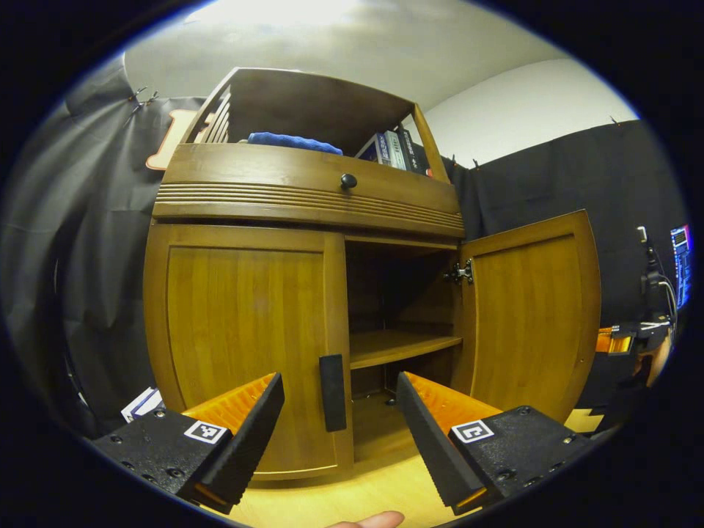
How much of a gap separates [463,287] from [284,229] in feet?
1.166

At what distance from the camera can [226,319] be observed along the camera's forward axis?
242mm

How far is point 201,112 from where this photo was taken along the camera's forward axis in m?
0.282

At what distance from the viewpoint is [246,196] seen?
0.894ft

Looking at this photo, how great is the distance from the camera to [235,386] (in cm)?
22.7

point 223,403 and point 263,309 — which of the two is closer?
point 223,403

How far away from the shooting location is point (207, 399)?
0.671 ft

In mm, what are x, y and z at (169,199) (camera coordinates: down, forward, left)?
(-96, 224, 233)

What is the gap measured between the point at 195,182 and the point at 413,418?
1.175 ft

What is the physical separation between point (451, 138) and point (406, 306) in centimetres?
160.1

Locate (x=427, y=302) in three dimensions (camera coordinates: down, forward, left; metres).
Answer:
(0.104, 0.537, -0.183)

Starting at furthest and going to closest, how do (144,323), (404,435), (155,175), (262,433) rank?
(155,175), (404,435), (144,323), (262,433)

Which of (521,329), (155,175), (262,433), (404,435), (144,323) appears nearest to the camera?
(262,433)

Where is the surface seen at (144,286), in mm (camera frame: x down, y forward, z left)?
(29, 195, 244)

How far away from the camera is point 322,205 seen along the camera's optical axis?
317 millimetres

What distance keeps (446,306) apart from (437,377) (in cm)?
21.1

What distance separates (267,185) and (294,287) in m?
0.162

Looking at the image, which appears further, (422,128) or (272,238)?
(422,128)

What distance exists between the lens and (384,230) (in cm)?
36.7

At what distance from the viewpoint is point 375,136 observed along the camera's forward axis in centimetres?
59.3

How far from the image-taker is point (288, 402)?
0.251 meters

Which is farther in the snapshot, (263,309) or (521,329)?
(521,329)

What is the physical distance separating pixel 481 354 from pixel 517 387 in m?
0.113
